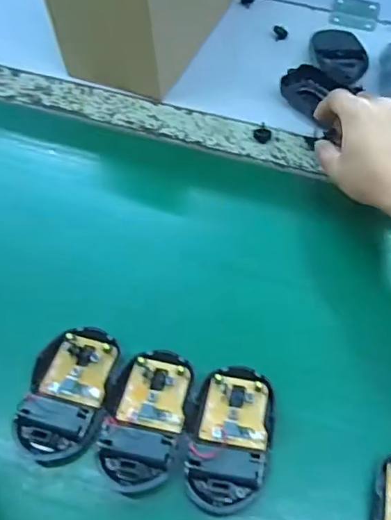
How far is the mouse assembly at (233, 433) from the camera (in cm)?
34.3
